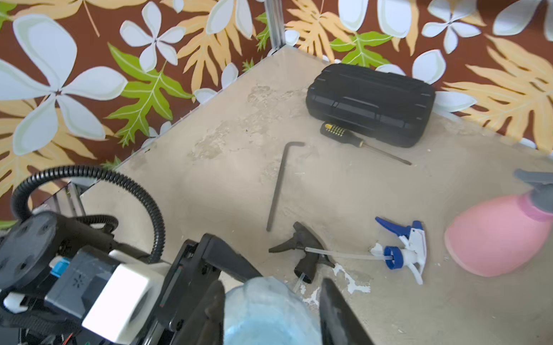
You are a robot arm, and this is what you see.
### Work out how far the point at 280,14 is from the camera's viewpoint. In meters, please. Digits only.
0.740

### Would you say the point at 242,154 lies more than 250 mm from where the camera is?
yes

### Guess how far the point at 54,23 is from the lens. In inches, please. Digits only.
16.6

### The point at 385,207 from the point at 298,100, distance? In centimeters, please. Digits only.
33.1

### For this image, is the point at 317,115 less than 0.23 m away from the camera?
no

